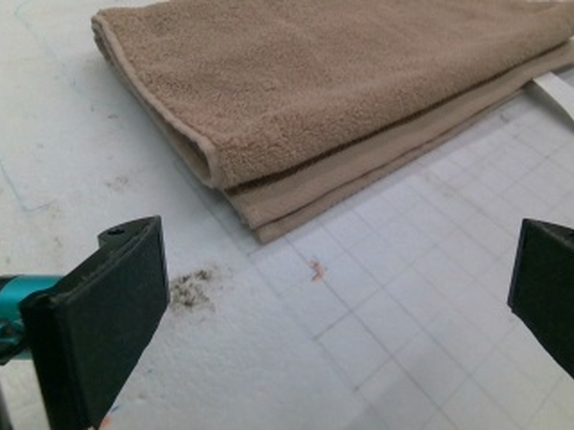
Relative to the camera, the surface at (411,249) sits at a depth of 7.3 inches.
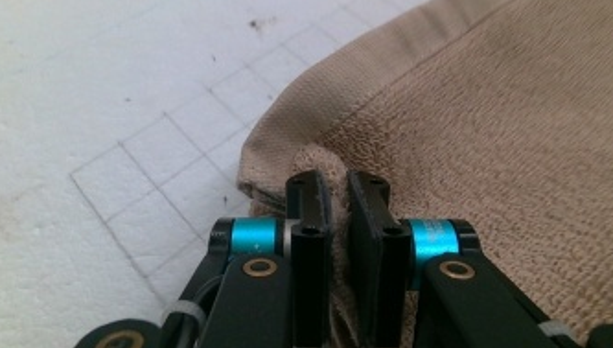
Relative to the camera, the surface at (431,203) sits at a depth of 4.4 inches.
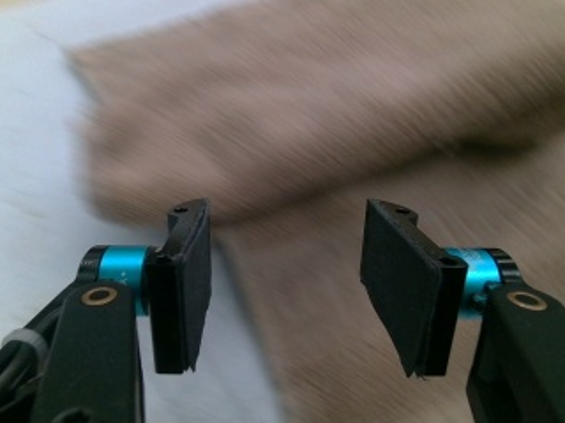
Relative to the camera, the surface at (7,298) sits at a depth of 6.0 inches.
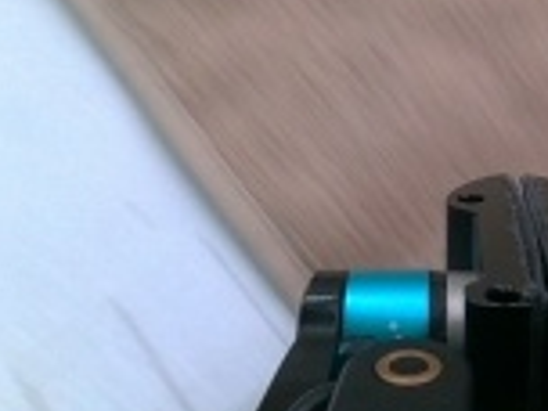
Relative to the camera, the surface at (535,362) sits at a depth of 3.0 inches.
